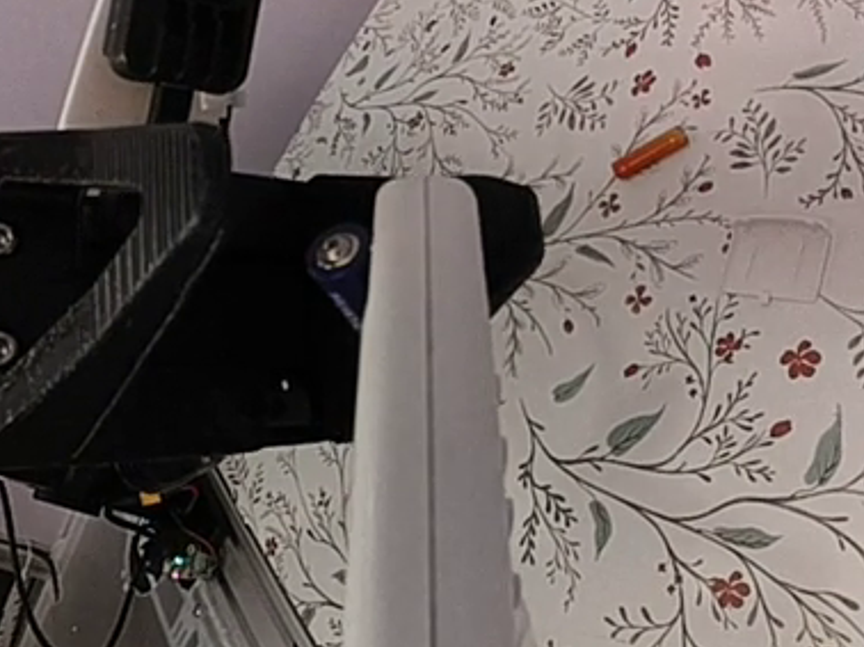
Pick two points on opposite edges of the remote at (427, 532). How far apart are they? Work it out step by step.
Actual size ≈ 1.6 cm
Opposite edges: (348, 532), (508, 532)
Apparent size = 508 - 348 = 160 px
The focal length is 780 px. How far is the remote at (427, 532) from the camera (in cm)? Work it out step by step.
Distance = focal length × actual size / apparent size = 780 × 1.6 / 160 = 7.8 cm
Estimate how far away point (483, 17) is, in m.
0.564
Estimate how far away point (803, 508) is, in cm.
26.8
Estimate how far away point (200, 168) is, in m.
0.098
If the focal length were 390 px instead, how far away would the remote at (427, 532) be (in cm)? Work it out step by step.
Distance = focal length × actual size / apparent size = 390 × 1.6 / 160 = 3.9 cm
